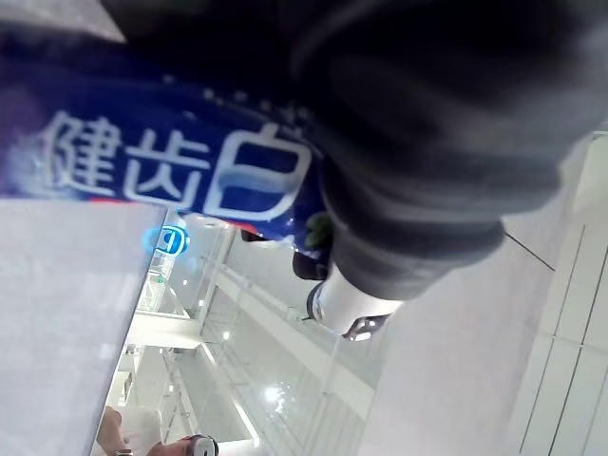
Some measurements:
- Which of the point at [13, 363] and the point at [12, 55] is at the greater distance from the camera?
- The point at [13, 363]
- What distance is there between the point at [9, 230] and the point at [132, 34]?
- 33.5 cm
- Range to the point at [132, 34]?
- 10.9 cm
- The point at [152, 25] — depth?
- 10.9 cm
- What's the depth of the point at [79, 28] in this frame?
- 11.1 cm
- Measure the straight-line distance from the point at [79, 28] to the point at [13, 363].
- 40.6 cm
